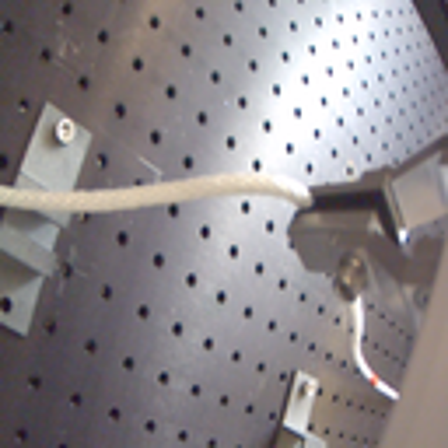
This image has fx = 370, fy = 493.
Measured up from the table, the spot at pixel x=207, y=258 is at 0 cm.
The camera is 20 cm above the table.
